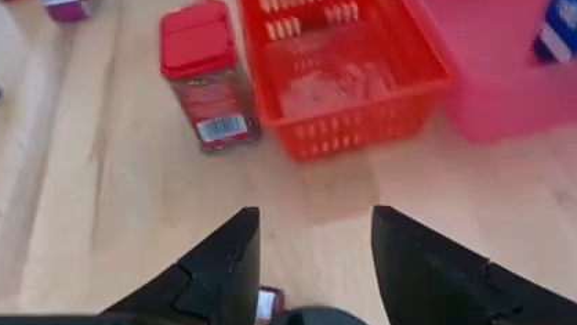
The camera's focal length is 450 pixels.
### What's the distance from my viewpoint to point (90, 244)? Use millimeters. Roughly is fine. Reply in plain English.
Looks like 290 millimetres.

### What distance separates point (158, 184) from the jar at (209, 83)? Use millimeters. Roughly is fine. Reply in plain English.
Estimated: 89 millimetres.

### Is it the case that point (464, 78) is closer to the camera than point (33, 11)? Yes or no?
Yes.

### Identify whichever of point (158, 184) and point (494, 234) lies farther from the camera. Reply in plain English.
Point (158, 184) is farther.

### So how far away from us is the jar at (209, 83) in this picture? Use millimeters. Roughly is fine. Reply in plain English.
Approximately 265 millimetres.

